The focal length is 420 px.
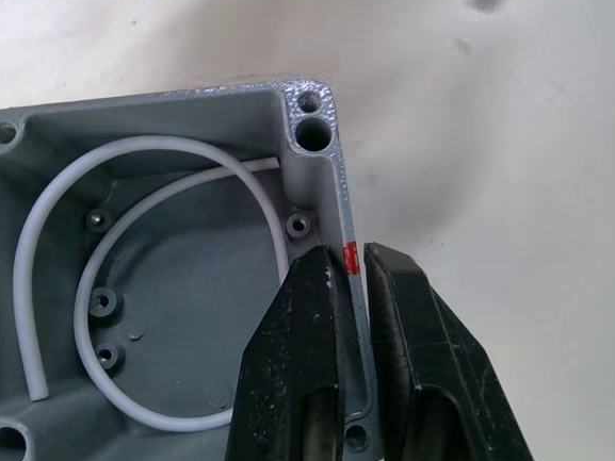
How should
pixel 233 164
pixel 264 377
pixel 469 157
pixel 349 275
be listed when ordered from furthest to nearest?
pixel 469 157, pixel 233 164, pixel 349 275, pixel 264 377

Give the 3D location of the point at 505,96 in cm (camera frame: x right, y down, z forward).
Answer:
(6.3, -4.3, 13.2)

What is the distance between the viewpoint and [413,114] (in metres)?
0.132

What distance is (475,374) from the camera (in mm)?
62

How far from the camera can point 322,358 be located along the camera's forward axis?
62 millimetres

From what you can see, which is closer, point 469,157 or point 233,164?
point 233,164

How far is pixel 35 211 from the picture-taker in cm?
8.6

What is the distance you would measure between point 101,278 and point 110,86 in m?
0.067

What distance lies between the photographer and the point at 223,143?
0.344 feet

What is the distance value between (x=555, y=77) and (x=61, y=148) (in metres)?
0.145

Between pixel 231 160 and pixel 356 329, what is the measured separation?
0.051 m

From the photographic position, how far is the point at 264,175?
11.5cm

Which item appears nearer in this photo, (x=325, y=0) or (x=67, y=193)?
(x=67, y=193)

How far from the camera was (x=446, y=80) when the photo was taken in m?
0.134

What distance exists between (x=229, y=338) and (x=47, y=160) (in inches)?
2.36

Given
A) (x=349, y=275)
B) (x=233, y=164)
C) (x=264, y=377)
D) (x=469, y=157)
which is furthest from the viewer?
(x=469, y=157)

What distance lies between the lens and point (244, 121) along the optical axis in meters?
0.097

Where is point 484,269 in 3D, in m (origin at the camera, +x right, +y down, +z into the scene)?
(0.051, 0.011, 0.121)

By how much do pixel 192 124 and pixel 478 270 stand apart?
88 millimetres

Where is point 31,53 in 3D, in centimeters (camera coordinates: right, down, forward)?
(-9.5, -6.1, 14.2)

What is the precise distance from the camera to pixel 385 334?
7.3 cm

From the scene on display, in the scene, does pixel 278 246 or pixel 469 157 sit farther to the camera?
pixel 469 157

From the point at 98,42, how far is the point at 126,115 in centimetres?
7.5
